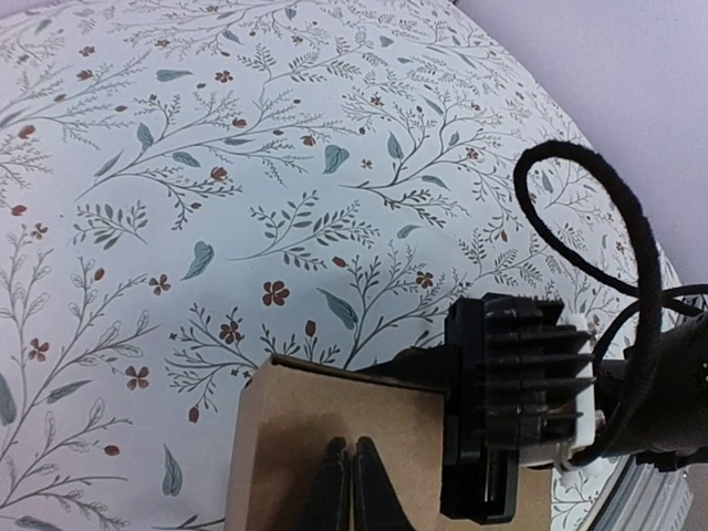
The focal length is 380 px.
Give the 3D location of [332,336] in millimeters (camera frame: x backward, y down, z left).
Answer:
(-220, 45, 11)

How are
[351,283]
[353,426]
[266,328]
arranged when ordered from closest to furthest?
[353,426] → [266,328] → [351,283]

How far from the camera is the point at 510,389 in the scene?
69 mm

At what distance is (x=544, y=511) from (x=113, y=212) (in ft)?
1.15

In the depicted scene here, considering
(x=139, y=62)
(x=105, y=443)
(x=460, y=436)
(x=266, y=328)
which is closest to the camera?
(x=460, y=436)

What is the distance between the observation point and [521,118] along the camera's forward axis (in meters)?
0.43

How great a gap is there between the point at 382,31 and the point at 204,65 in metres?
0.24

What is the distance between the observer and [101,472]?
0.14 meters

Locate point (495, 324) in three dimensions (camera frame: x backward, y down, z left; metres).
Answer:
(-0.079, 0.014, -0.032)

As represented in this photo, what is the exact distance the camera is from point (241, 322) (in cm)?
20.5

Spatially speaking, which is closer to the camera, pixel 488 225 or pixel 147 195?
pixel 147 195

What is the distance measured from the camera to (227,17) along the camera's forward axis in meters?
0.33

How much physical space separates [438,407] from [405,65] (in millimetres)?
384

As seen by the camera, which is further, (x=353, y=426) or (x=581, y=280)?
(x=581, y=280)

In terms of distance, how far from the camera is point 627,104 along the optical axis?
457 millimetres

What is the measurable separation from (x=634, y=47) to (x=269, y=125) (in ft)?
1.88

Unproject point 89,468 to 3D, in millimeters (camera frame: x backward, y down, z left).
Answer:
(-139, 106, 133)

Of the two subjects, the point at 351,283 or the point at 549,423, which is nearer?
the point at 549,423

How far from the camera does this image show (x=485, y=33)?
54.5 cm

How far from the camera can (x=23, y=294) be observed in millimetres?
162

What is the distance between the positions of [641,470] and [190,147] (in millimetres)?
491

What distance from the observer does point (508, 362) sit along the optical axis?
7.2cm

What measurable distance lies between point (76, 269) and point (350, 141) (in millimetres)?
223
